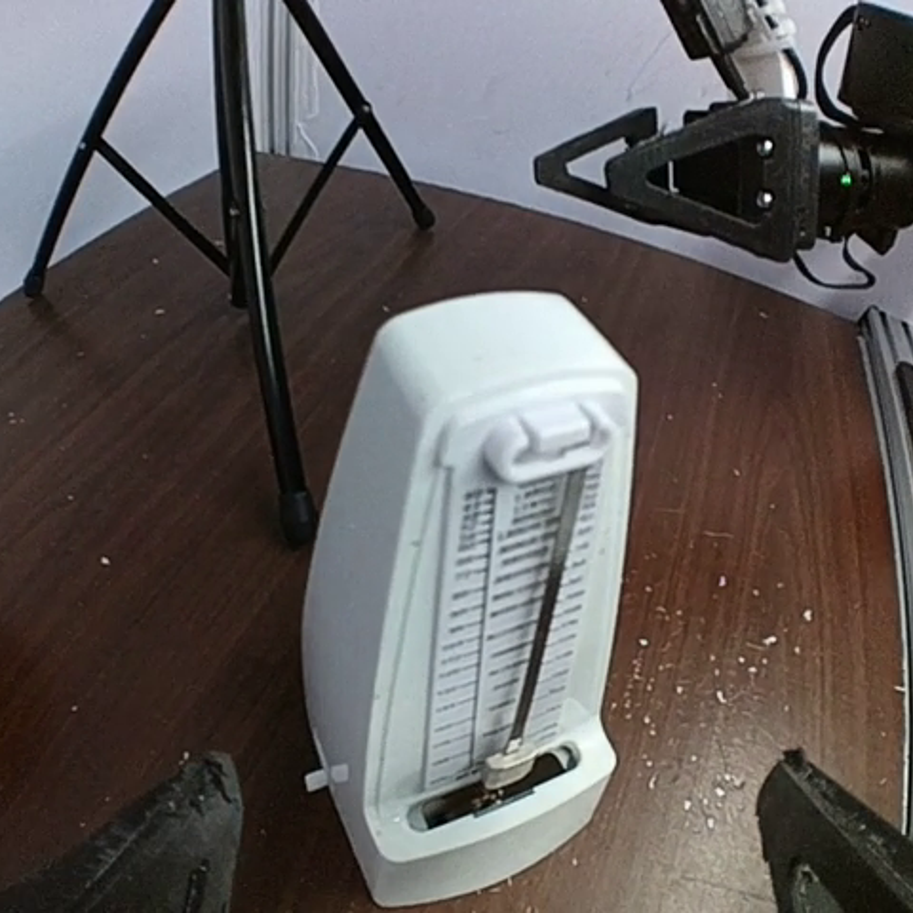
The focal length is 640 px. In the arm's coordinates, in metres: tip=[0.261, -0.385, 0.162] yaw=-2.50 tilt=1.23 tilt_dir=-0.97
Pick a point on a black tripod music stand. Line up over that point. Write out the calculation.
Black tripod music stand: at (244, 261)
Where the gripper would land: (454, 902)
Error right in the image ≈ -0.115 m
Error up in the image ≈ 0.228 m
Image right, in the arm's axes = (cos(yaw), sin(yaw)) = (cos(-2.50), sin(-2.50)) = (-0.801, -0.598)
Image up, in the arm's axes = (-sin(yaw), cos(yaw)) = (0.598, -0.801)
Move = error right · image right + error up · image up = -0.115 · (-0.801, -0.598) + 0.228 · (0.598, -0.801) = (0.228, -0.114) m
New position = tip + move = (0.261, -0.385) + (0.228, -0.114) = (0.489, -0.499) m
Distance to move = √(0.228² + (-0.114)²) = 0.255 m
Lined up before the move (within 0.02 m)? 0.255 ≥ 0.02, so no
